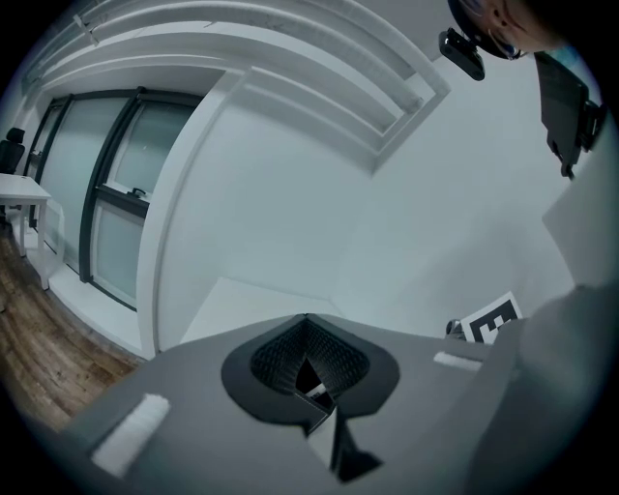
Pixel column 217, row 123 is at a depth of 524 millimetres.
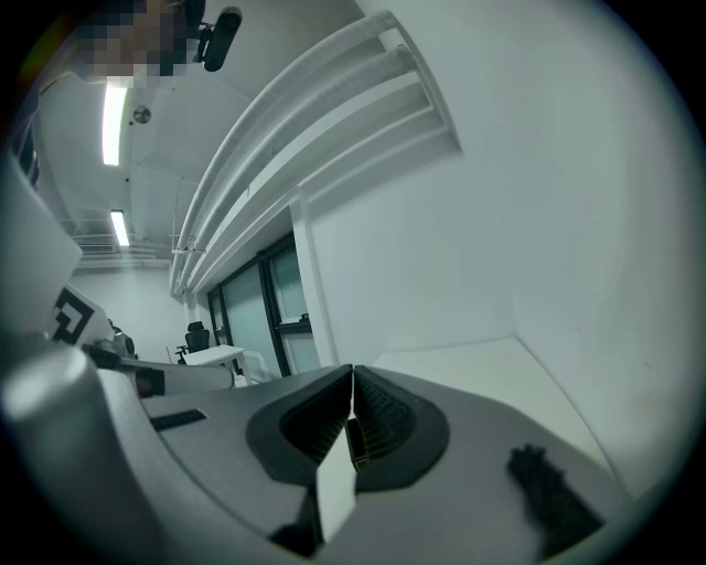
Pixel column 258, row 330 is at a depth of 1968 millimetres.
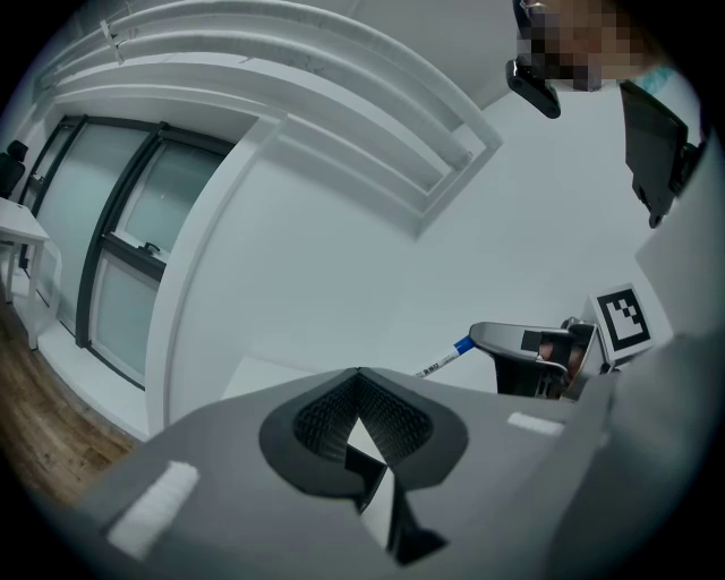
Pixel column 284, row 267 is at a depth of 685 millimetres.
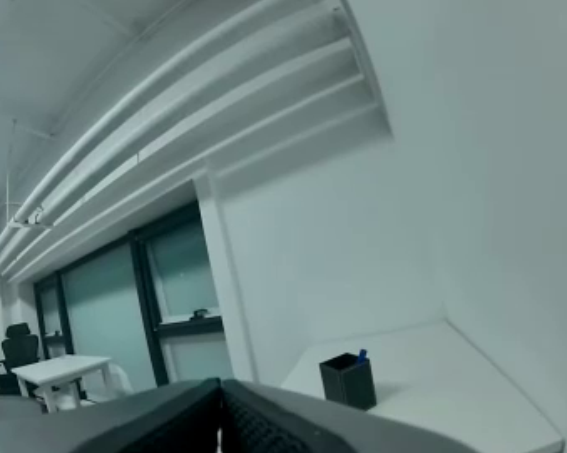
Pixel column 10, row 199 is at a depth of 2456 millimetres.
